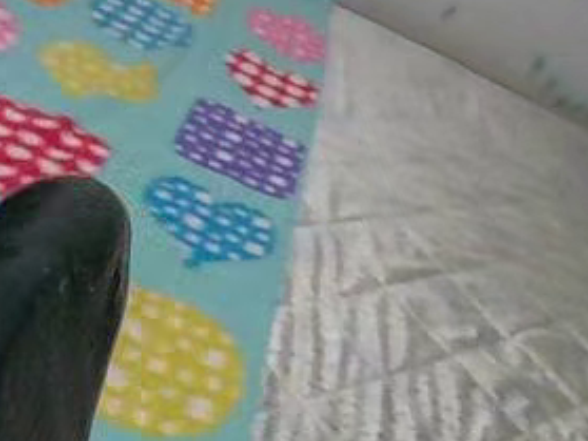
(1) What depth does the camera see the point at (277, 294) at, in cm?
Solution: 70.0 centimetres
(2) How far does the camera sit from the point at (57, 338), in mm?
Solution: 79 millimetres
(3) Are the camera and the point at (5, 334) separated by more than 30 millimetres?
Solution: Yes
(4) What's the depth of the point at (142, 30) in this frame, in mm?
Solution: 944 millimetres
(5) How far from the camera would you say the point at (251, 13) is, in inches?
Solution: 44.0 inches
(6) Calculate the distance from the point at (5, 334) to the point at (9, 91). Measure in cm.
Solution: 73.0 centimetres
